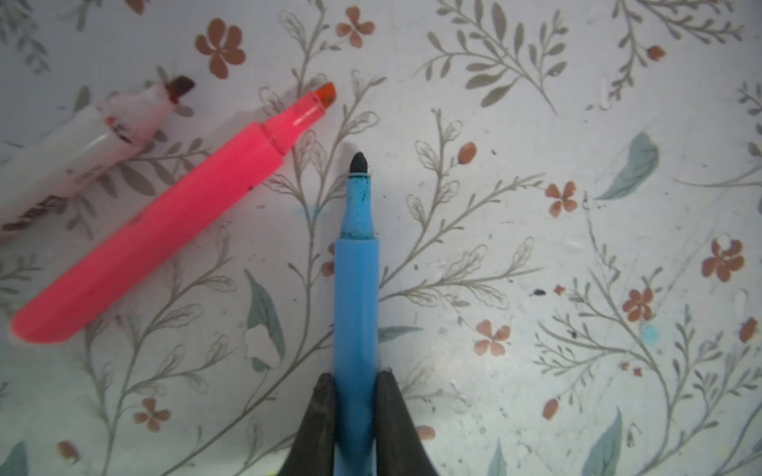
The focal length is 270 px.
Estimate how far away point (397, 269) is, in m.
0.097
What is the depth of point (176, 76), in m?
0.090
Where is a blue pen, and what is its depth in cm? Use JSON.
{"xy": [355, 278], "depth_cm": 8.4}
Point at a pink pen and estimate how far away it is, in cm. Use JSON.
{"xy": [160, 230], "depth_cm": 8.0}
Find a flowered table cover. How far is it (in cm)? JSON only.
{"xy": [554, 129], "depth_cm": 9.5}
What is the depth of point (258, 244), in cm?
9.4
